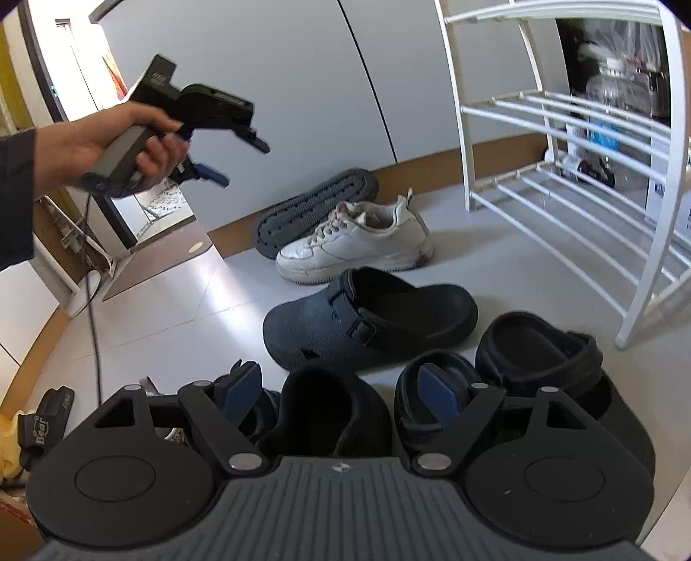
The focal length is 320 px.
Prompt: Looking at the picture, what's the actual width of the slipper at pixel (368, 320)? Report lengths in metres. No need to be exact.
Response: 0.12 metres

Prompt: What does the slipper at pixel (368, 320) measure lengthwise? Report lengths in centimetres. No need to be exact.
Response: 28 centimetres

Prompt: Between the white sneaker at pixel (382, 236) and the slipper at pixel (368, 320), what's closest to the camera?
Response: the slipper

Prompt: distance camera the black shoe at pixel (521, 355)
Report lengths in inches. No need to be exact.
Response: 11 inches

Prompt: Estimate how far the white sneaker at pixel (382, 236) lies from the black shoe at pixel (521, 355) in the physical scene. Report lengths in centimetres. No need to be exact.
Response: 27 centimetres

